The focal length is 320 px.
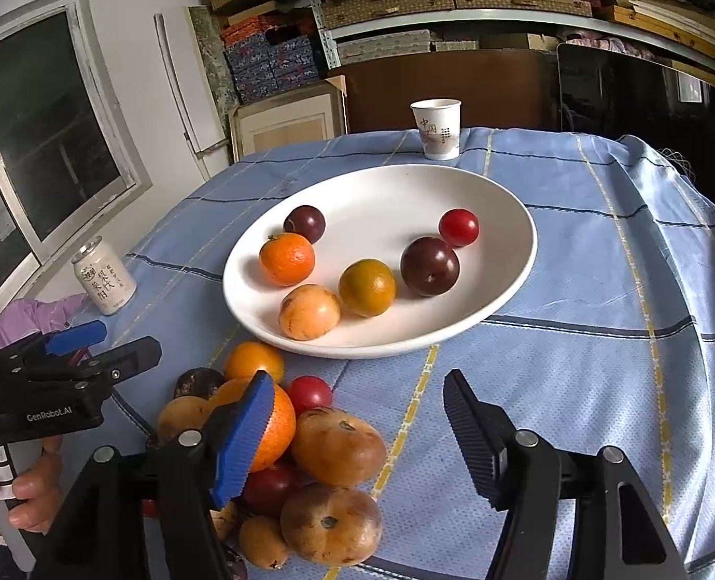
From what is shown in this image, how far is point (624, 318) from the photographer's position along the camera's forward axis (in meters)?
0.171

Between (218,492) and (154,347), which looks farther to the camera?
(154,347)

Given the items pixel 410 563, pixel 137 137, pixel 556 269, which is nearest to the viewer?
pixel 410 563

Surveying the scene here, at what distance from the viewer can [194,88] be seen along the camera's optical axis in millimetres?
1207

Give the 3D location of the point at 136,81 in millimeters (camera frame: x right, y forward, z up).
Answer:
(-988, 938, 937)

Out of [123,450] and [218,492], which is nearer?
[218,492]

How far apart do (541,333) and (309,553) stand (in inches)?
7.32

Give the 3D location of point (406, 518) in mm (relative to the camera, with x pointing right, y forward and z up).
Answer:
(24, 126, -111)

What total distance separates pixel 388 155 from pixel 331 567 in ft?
1.703

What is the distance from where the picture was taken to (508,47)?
2.852ft

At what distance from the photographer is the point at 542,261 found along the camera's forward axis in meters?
0.234

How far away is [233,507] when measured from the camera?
0.131 m

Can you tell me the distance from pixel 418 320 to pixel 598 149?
472 millimetres

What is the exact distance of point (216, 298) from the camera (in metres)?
0.295

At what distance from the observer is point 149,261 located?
406 millimetres

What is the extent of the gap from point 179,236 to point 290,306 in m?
0.348

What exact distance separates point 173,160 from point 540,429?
64.19 inches

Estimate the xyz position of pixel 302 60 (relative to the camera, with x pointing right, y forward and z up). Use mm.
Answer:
(-265, 1216, 1089)

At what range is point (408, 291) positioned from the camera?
0.760 ft

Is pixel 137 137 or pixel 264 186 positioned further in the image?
pixel 137 137

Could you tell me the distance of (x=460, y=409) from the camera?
97 mm

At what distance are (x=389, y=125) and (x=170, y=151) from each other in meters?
1.014

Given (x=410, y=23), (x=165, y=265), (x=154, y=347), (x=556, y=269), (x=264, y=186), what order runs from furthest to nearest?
(x=410, y=23), (x=264, y=186), (x=165, y=265), (x=556, y=269), (x=154, y=347)
